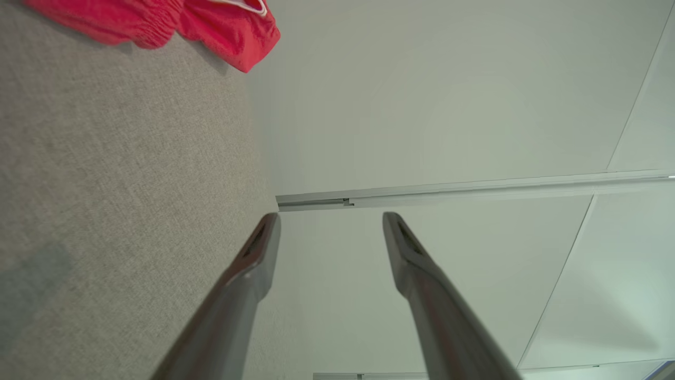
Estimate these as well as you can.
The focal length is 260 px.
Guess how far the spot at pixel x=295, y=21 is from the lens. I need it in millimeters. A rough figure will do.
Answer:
roughly 570 millimetres
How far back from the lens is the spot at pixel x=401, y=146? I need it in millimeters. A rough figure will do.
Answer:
roughly 715 millimetres
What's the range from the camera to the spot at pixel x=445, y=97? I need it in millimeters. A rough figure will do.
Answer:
roughly 645 millimetres
